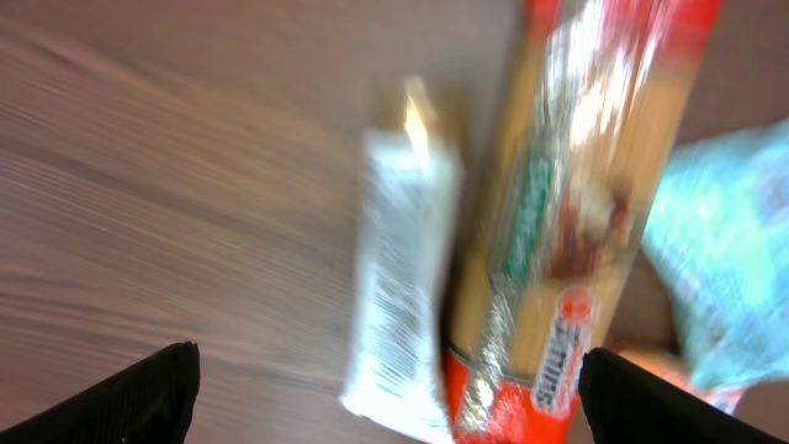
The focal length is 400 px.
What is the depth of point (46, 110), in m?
0.24
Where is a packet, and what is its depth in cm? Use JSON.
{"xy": [392, 394], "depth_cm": 24.4}
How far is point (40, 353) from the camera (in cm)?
29.8
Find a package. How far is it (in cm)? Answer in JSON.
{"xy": [607, 67], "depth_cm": 16.4}
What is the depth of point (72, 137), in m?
0.24
